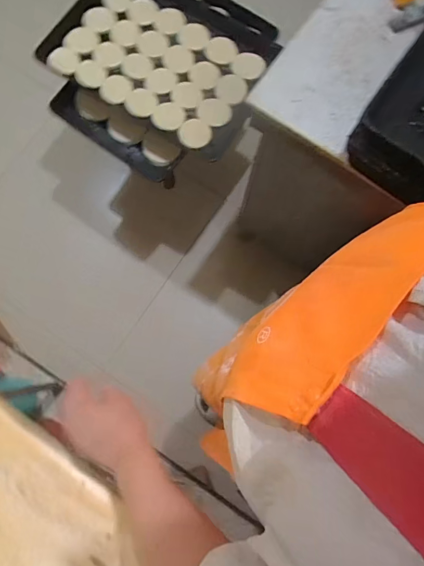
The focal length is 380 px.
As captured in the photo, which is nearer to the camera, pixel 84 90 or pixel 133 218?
pixel 84 90

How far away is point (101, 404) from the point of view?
0.489 m

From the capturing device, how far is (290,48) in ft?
2.289

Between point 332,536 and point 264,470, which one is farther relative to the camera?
point 264,470

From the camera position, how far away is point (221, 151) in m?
1.079

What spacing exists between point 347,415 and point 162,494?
27.8 cm

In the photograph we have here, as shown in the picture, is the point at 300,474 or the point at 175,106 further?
the point at 175,106

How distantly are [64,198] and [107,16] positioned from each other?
668 mm

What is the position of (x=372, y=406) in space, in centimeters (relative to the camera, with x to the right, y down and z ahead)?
(8.5, 6.6, 20.5)

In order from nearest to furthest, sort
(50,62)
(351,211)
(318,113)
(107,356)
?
(318,113)
(351,211)
(50,62)
(107,356)

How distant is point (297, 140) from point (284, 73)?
0.119 metres

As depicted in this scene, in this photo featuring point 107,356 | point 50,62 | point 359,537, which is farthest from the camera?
point 107,356

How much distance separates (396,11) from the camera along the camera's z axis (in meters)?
0.704

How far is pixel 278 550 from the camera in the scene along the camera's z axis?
204 millimetres

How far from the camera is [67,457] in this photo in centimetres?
55.6

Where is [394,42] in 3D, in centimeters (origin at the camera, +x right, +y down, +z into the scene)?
(33.5, -44.3, 70.8)

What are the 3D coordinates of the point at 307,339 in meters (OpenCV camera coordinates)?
(0.068, 0.040, 0.273)

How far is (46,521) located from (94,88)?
101.6 cm

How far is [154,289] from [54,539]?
3.390 feet

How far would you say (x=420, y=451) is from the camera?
17.4 centimetres

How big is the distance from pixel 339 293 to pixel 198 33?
1.025m

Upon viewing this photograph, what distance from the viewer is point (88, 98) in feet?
3.357

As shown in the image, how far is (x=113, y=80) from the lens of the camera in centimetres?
103.1
